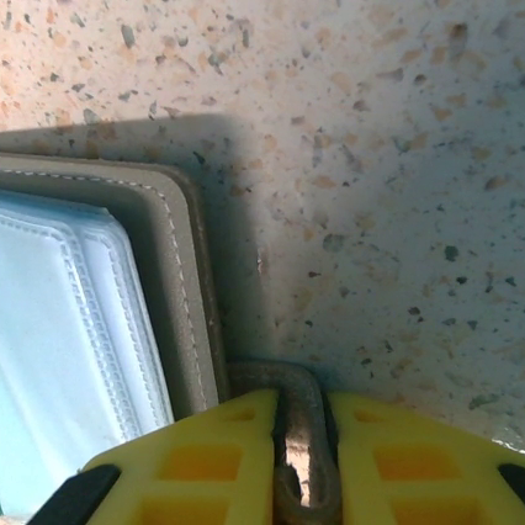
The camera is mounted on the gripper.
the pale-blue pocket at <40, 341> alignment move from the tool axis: Left: 5.2 cm, then up: 1.2 cm.
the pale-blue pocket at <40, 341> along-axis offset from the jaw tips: 0.6 cm.
